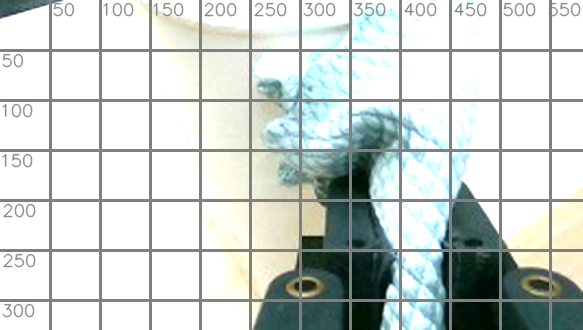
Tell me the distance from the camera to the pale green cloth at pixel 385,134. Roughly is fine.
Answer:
approx. 9 centimetres
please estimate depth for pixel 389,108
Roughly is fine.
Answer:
approx. 8 centimetres
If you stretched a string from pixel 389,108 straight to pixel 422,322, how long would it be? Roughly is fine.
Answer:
approx. 4 centimetres
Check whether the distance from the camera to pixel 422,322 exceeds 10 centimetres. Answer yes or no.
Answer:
no
